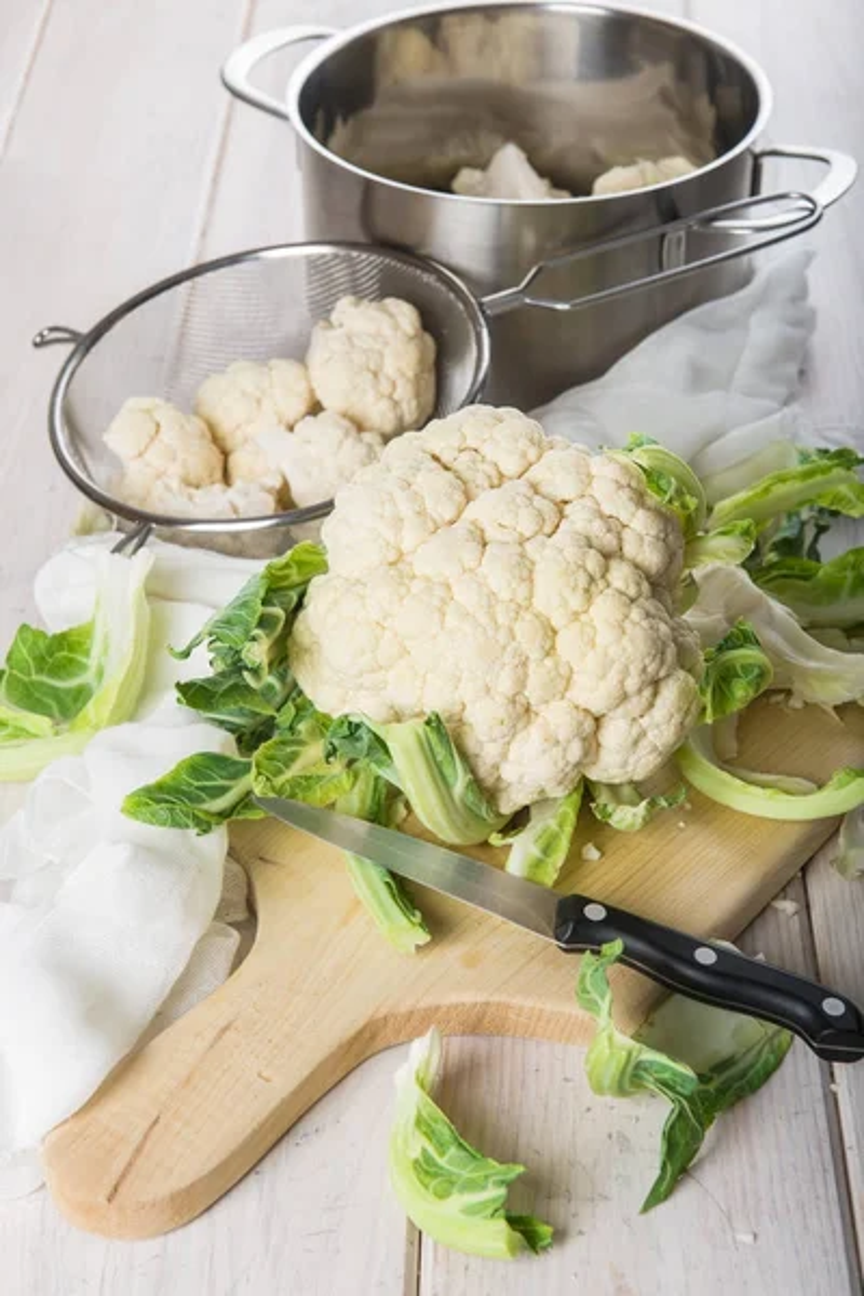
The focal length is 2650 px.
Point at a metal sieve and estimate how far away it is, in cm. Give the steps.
Location: (286, 325)
Edge pixels: (52, 409), (817, 201)
Apparent size = √((817 − 52)² + (409 − 201)²) = 793 px
Physical size ≈ 33.3 cm
Depth = focal length × physical size ÷ apparent size = 2650 × 33.3 ÷ 793 = 111.3 cm
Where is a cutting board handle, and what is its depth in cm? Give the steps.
Location: (225, 1065)
Edge pixels: (83, 1225), (355, 901)
Apparent size = √((355 − 83)² + (1225 − 901)²) = 423 px
Physical size ≈ 13.0 cm
Depth = focal length × physical size ÷ apparent size = 2650 × 13.0 ÷ 423 = 81.4 cm
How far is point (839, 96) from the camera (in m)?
1.373
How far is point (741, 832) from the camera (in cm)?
88.5
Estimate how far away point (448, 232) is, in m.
1.064
